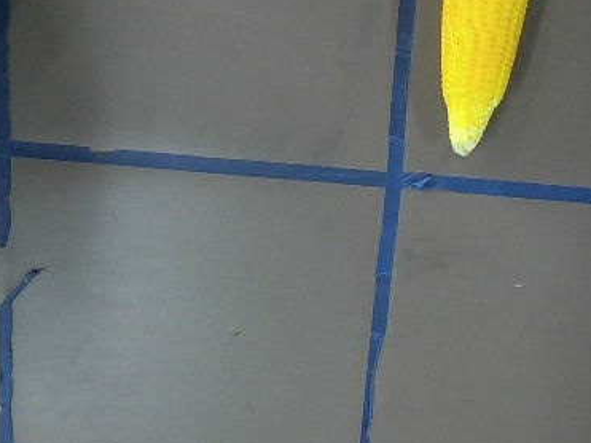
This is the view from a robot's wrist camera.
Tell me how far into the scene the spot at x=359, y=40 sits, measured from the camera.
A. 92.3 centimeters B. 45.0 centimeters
B
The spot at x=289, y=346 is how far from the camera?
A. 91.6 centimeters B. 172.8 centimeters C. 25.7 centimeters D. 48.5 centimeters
D
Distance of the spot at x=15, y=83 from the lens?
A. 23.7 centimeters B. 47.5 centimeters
B
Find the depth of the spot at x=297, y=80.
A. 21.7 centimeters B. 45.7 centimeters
B
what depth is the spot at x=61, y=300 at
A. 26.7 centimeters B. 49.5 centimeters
B
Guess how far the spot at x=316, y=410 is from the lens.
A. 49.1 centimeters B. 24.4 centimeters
A
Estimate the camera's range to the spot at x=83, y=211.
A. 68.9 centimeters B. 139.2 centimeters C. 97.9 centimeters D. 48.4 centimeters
D
